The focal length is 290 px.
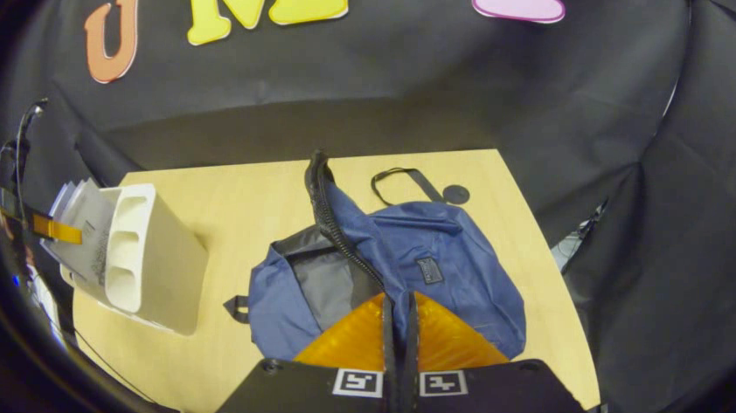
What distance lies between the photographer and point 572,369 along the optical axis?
29.0 cm

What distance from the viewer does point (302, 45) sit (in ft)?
1.503

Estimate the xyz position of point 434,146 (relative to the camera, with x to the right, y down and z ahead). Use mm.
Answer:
(161, -167, 669)

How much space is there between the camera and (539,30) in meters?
0.357

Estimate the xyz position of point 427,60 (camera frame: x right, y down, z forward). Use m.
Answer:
(0.105, -0.305, 0.460)

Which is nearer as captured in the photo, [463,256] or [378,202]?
[463,256]

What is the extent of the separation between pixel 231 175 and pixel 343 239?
25.54 inches

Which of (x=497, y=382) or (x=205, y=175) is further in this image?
(x=205, y=175)

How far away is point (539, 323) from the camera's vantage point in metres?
0.363

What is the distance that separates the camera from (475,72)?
470 millimetres

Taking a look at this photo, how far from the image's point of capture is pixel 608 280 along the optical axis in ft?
2.342

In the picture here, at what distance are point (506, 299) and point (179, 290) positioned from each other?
0.521m

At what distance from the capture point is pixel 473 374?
68mm

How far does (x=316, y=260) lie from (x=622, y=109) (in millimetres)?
748

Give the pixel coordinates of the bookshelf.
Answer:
(142,255)

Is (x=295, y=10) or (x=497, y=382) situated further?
(x=295, y=10)

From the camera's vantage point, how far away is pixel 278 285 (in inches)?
16.47

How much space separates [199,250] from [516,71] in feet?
2.422
